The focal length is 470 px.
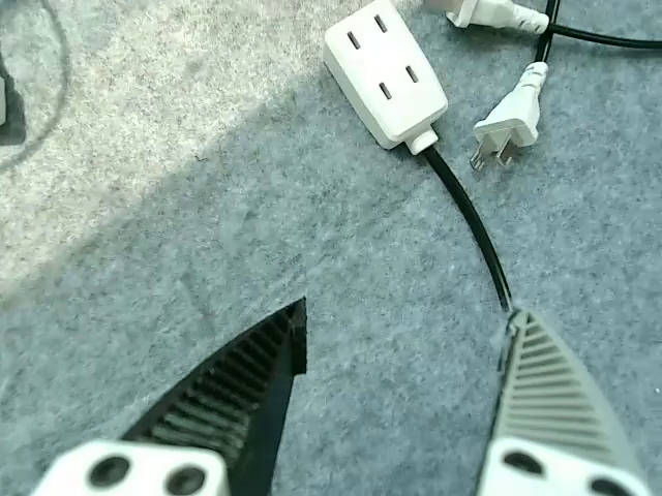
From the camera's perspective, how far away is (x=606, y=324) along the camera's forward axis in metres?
0.193

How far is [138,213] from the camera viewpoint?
0.185m

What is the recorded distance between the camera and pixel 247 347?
0.108m

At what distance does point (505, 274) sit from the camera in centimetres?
19.1

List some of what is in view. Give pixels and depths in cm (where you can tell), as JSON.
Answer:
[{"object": "white outlet", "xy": [386, 72], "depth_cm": 17.4}, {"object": "black cord", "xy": [470, 222]}, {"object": "loose plug", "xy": [506, 125], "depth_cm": 18.7}, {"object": "grey carpet", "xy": [155, 208], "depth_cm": 18.6}]

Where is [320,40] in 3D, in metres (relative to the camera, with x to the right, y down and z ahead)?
(-0.004, -0.085, 0.192)

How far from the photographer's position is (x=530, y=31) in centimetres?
19.7

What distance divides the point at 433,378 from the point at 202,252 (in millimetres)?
106

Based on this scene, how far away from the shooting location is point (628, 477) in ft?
0.217

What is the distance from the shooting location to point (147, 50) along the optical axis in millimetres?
188

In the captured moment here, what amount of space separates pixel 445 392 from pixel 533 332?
3.65 inches

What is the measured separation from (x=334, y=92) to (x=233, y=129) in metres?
0.044

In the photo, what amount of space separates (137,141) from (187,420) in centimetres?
13.5

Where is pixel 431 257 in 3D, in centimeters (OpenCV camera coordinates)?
(4.1, 0.4, 19.0)

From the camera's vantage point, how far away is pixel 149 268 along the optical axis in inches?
7.27
